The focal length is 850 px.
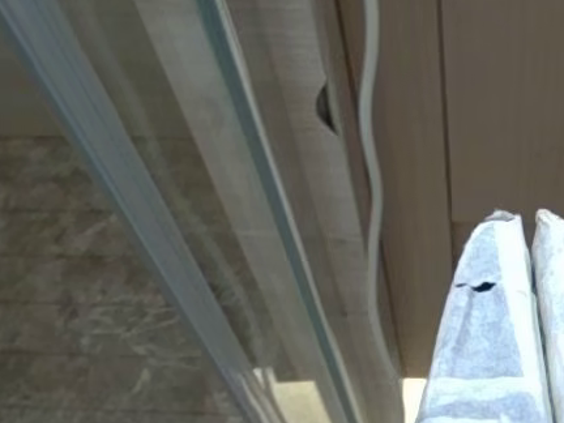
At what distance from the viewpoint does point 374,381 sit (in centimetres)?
75.1

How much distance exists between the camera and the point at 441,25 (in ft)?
1.578

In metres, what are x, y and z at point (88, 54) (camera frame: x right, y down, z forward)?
(-0.061, -0.051, 0.301)

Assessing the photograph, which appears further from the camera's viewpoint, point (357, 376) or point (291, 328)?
point (357, 376)

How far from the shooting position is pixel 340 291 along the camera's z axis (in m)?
0.632

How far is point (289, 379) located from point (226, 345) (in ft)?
0.456

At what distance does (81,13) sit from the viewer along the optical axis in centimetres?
29.6

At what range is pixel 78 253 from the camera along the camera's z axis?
1210 mm

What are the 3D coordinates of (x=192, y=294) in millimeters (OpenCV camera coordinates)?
(-36, 35, 367)

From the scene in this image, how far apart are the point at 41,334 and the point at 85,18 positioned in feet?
2.972

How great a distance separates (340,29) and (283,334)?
19.4 centimetres

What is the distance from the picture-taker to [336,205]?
553mm

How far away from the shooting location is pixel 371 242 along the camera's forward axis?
0.588m

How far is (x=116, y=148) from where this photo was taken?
293 mm

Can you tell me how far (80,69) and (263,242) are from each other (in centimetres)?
23.3

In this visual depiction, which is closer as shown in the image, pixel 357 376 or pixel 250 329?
pixel 250 329

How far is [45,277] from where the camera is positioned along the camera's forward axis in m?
1.195

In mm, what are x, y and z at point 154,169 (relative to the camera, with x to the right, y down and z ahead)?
(-49, -16, 360)

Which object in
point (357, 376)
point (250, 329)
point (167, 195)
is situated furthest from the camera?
point (357, 376)

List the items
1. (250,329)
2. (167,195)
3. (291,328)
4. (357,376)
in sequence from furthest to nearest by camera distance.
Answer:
1. (357,376)
2. (291,328)
3. (250,329)
4. (167,195)

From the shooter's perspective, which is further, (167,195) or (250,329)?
(250,329)

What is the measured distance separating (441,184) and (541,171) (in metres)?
0.071

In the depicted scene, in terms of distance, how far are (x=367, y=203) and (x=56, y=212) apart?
2.542 feet
